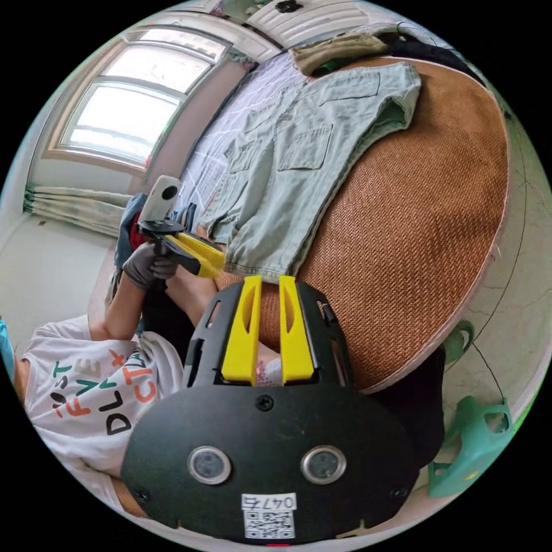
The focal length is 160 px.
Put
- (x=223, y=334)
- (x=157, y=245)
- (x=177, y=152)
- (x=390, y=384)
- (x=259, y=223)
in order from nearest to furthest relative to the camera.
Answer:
(x=223, y=334)
(x=390, y=384)
(x=157, y=245)
(x=259, y=223)
(x=177, y=152)

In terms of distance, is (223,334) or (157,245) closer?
(223,334)

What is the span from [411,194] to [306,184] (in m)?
0.144

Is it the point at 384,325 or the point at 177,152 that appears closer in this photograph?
the point at 384,325

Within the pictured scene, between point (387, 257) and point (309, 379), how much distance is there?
13.1 cm

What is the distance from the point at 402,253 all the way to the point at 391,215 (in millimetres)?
43

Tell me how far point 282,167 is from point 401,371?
0.343 metres

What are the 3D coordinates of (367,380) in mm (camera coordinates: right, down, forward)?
(86, 96, 123)

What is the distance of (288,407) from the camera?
4.3 cm

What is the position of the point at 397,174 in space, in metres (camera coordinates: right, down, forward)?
(0.138, -0.121, 0.130)

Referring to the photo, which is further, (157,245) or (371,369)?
(157,245)

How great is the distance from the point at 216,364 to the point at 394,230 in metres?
0.178

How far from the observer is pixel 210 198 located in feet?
1.570

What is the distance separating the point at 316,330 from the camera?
7.7 centimetres

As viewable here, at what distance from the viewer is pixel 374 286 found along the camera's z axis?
0.450 ft

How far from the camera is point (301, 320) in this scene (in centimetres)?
8.3

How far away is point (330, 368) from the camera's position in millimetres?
60

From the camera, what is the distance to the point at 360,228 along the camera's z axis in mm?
152

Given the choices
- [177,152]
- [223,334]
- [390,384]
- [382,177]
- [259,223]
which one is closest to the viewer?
[223,334]

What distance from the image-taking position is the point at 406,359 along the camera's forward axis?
104 mm

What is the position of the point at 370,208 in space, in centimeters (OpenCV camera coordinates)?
(10.1, -7.9, 14.8)

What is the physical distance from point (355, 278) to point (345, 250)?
3.2cm

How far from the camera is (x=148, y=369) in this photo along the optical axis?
22.1 cm
